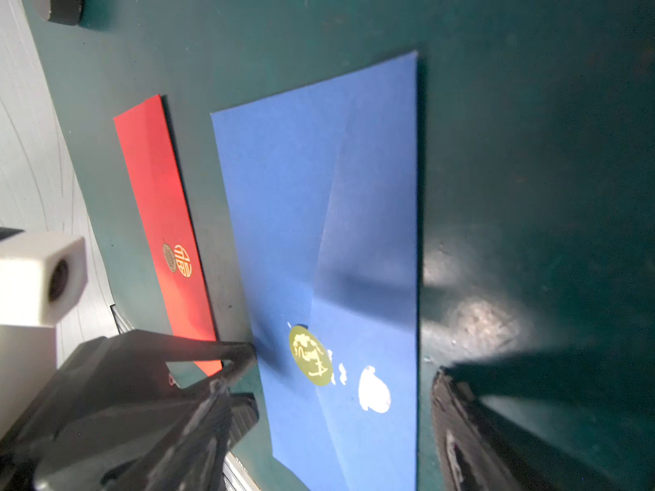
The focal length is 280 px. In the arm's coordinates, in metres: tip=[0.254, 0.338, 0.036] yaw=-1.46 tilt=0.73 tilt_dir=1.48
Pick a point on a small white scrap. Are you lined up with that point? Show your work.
Small white scrap: pixel (372, 391)
Going straight down, the gripper lands at: (366, 358)
Gap right in the image ≈ 0.003 m
Gap up in the image ≈ -0.014 m
Image right, in the arm's axes = (cos(yaw), sin(yaw)) = (cos(-1.46), sin(-1.46)) = (0.111, -0.994)
Image up, in the arm's axes = (-sin(yaw), cos(yaw)) = (0.994, 0.111)
Move = gap right × image right + gap up × image up = 0.003 × (0.111, -0.994) + (-0.014) × (0.994, 0.111) = (-0.014, -0.005) m
Target = tip + move = (0.254, 0.338) + (-0.014, -0.005) = (0.240, 0.333) m
Distance to move = √((-0.014)² + (-0.005)²) = 0.015 m
Lined up (within 0.02 m)? 0.015 < 0.02, so yes
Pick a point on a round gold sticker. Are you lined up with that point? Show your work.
Round gold sticker: pixel (312, 359)
Going straight down, the gripper lands at: (366, 358)
Gap right in the image ≈ -0.031 m
Gap up in the image ≈ -0.018 m
Image right, in the arm's axes = (cos(yaw), sin(yaw)) = (cos(-1.46), sin(-1.46)) = (0.111, -0.994)
Image up, in the arm's axes = (-sin(yaw), cos(yaw)) = (0.994, 0.111)
Move = gap right × image right + gap up × image up = -0.031 × (0.111, -0.994) + (-0.018) × (0.994, 0.111) = (-0.021, 0.029) m
Target = tip + move = (0.254, 0.338) + (-0.021, 0.029) = (0.233, 0.367) m
Distance to move = √((-0.021)² + 0.029²) = 0.036 m
Lined up (within 0.02 m)? 0.036 ≥ 0.02, so no
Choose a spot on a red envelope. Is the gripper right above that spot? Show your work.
Red envelope: pixel (143, 131)
Going straight down, the gripper lands at: (366, 358)
Gap right in the image ≈ -0.197 m
Gap up in the image ≈ 0.085 m
Image right, in the arm's axes = (cos(yaw), sin(yaw)) = (cos(-1.46), sin(-1.46)) = (0.111, -0.994)
Image up, in the arm's axes = (-sin(yaw), cos(yaw)) = (0.994, 0.111)
Move = gap right × image right + gap up × image up = -0.197 × (0.111, -0.994) + 0.085 × (0.994, 0.111) = (0.063, 0.205) m
Target = tip + move = (0.254, 0.338) + (0.063, 0.205) = (0.317, 0.543) m
Distance to move = √(0.063² + 0.205²) = 0.214 m
Lined up (within 0.02 m)? 0.214 ≥ 0.02, so no
